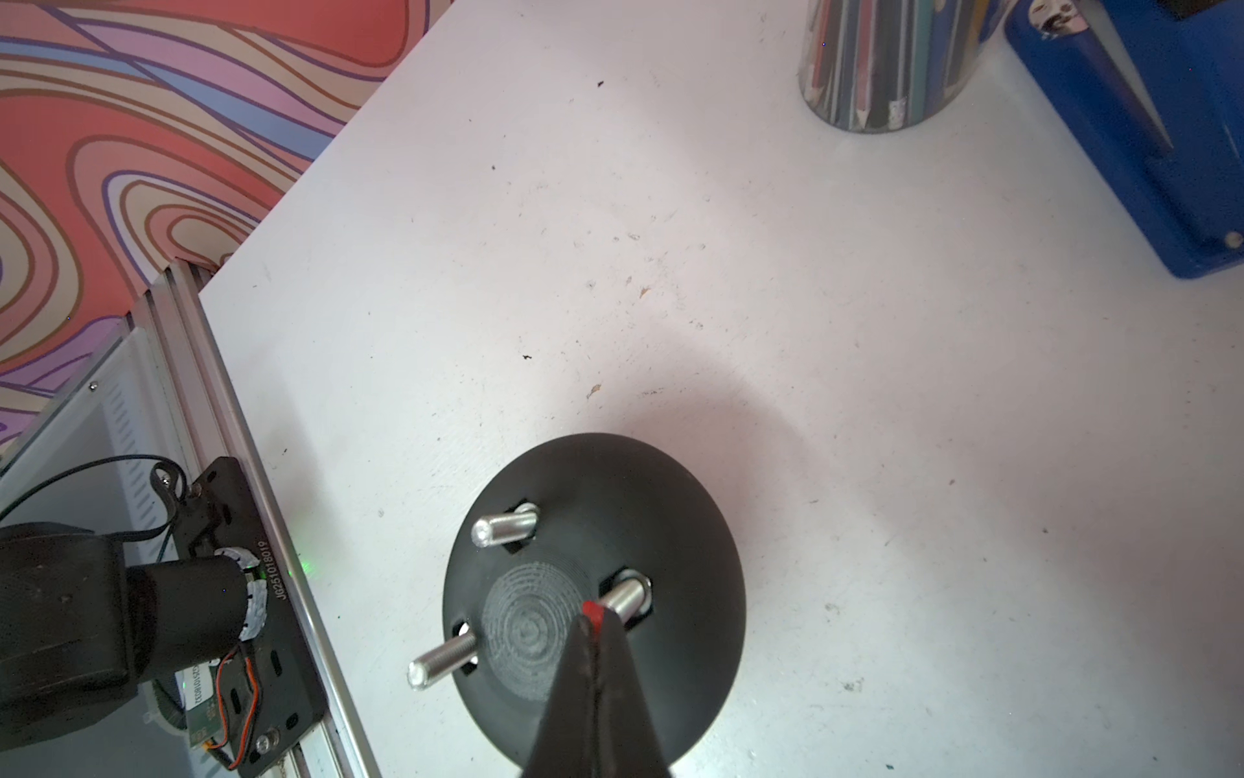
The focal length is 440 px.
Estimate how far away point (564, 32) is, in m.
0.33
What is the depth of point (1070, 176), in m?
0.21
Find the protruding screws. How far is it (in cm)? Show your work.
Position in the image: (444, 657)
Edges: (409, 680), (478, 638)
Apparent span = √((478 - 409)² + (680 - 638)²) = 81 px
Actual span ≈ 2.2 cm
Depth = focal length · actual span / apparent span = 440 · 2.2 / 81 = 12.0 cm
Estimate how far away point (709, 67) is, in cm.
28.5
